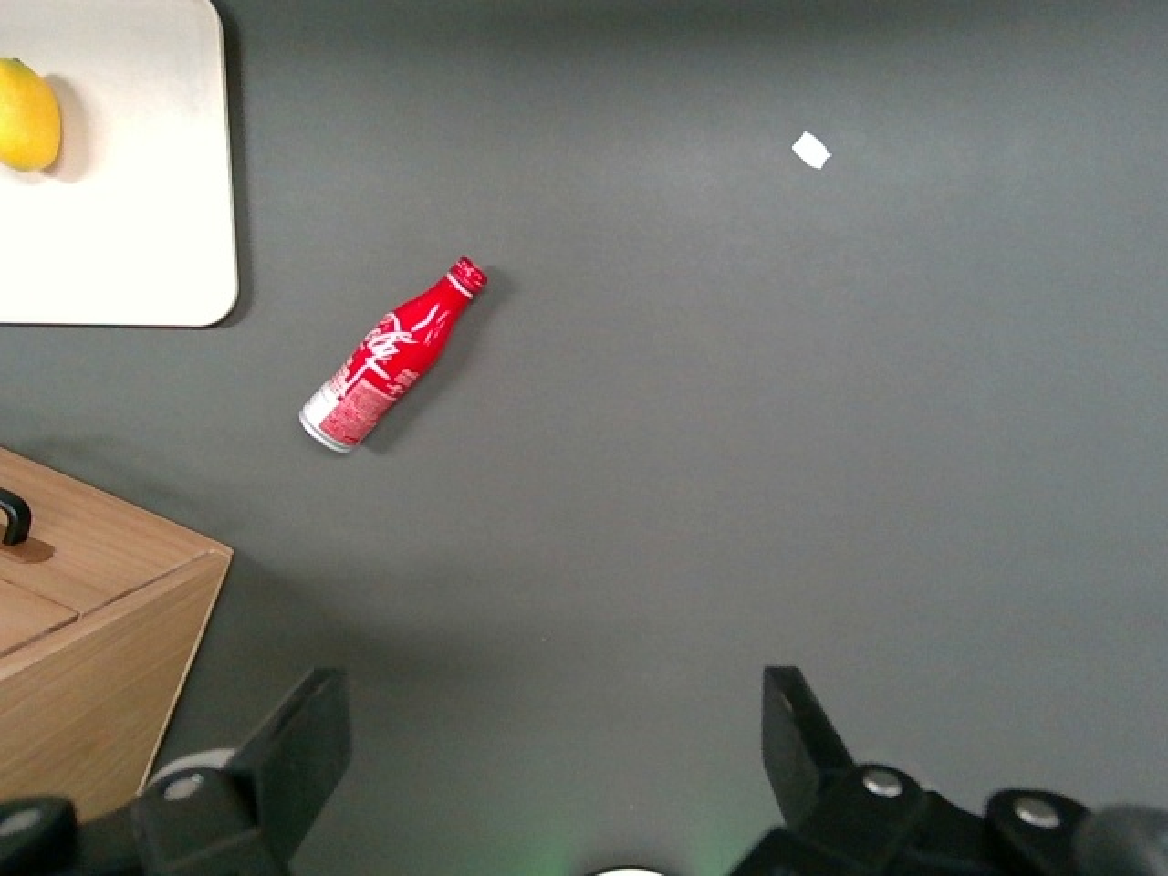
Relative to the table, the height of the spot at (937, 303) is 0 cm.
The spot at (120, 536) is 5 cm above the table.
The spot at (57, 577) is 12 cm above the table.
